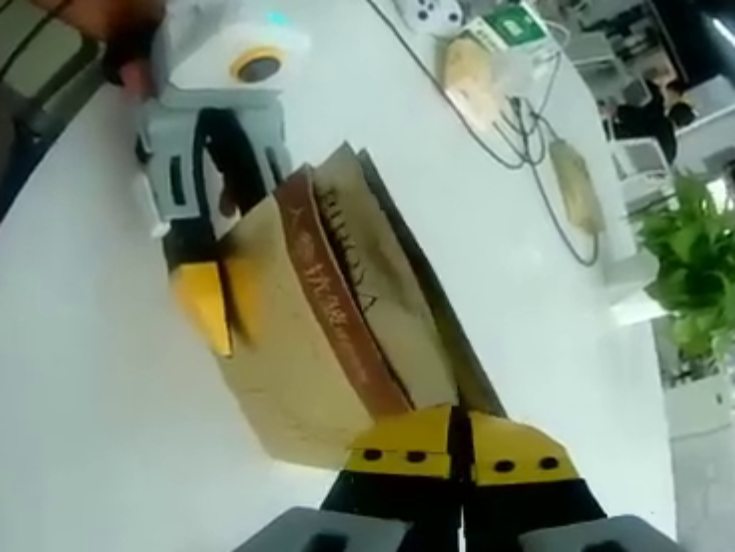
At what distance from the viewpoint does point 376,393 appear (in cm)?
15.1

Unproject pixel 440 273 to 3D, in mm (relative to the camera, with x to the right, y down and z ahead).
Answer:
(73, -3, 426)

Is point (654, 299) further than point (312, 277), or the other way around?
point (654, 299)

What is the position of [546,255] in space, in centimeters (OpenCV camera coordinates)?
(27.5, -2.9, 61.8)

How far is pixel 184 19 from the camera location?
165 millimetres

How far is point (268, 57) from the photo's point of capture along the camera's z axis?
0.179 meters

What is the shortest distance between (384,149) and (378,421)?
0.326 metres

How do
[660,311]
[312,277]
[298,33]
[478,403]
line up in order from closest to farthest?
[478,403], [312,277], [298,33], [660,311]

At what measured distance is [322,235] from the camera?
14.2cm

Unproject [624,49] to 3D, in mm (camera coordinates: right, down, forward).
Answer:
(3362, -3042, 4356)

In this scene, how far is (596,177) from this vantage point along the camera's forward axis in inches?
39.23

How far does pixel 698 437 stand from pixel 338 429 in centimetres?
117.2

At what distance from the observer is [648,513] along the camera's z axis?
0.591 metres

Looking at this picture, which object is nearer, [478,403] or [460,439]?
[460,439]

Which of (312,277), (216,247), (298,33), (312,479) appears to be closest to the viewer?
(312,277)

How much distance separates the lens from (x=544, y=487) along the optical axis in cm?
7.3

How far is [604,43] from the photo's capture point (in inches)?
76.92

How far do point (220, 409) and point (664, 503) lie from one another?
92.1 cm

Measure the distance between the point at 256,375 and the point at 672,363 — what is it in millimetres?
3726

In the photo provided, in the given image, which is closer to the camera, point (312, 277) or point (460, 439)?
point (460, 439)

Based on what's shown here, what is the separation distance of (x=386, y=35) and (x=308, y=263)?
459 mm

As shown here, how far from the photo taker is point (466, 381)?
130 mm

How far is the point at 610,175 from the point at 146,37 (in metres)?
1.289
